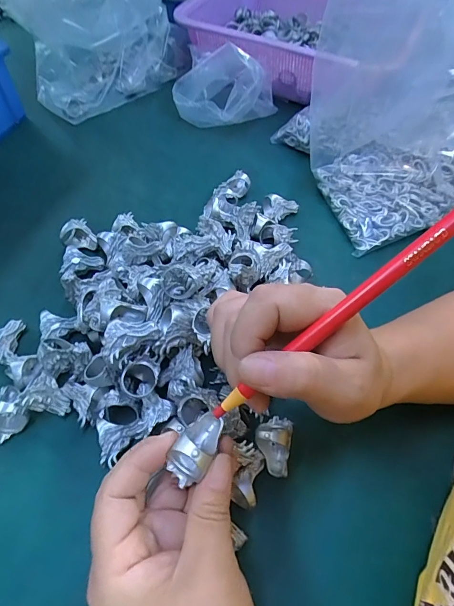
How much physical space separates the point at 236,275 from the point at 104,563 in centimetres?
19.2

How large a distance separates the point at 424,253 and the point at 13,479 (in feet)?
0.975

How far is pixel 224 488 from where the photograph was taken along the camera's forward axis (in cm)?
18.4

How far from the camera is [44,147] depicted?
0.465m

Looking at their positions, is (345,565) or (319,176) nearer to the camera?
(345,565)

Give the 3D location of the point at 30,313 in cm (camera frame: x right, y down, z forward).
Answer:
(-17.9, 1.0, 33.4)

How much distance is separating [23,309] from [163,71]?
415mm

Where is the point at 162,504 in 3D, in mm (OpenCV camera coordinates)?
(-36, 111, 201)

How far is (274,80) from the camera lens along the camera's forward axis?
489 mm

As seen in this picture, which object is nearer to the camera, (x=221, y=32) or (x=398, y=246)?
(x=398, y=246)

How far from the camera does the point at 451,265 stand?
396 mm

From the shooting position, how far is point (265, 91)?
50.0 cm

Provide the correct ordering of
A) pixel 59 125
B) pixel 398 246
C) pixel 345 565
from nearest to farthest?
pixel 345 565 < pixel 398 246 < pixel 59 125

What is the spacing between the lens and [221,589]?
0.503ft

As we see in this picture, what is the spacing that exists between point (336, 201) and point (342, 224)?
0.095 feet

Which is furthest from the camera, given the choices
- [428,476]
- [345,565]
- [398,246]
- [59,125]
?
[59,125]

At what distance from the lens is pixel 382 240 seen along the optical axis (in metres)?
0.368

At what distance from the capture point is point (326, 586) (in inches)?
9.02

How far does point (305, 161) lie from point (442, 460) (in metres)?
0.340

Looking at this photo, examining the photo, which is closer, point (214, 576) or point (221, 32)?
point (214, 576)

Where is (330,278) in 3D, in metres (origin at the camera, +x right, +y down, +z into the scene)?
(0.103, -0.024, 0.362)

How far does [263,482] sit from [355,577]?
0.077 m

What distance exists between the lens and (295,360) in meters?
0.161
